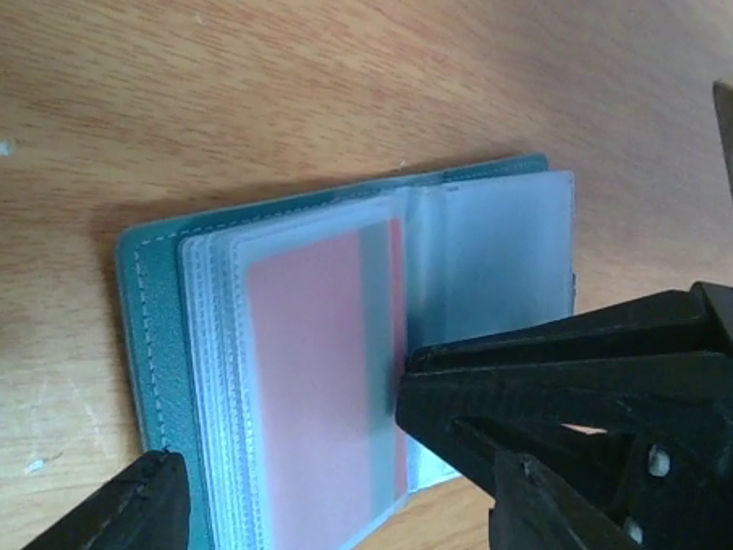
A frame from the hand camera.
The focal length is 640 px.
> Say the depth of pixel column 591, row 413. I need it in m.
Its depth is about 0.143 metres.
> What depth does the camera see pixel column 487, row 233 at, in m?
Approximately 0.188 metres.
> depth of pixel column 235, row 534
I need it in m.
Around 0.143 metres.
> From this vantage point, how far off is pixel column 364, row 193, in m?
I'd say 0.165 metres.
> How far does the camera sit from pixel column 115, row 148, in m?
Looks like 0.120 metres.
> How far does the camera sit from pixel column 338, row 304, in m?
0.154 metres or so.
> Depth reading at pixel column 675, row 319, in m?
Estimated at 0.163 metres.
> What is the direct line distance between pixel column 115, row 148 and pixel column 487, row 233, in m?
Straight line: 0.109 metres.
